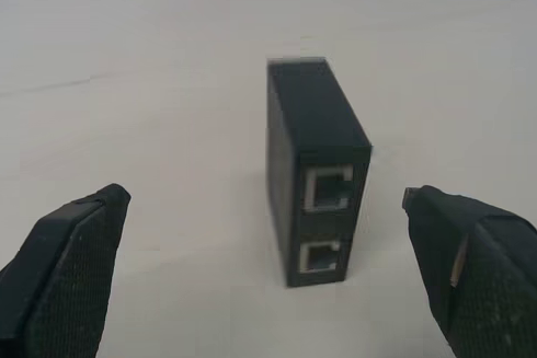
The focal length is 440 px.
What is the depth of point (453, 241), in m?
0.08
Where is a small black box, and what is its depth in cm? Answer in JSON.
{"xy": [319, 147], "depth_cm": 10.6}
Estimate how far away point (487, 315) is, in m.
0.07
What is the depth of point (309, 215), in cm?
11.6
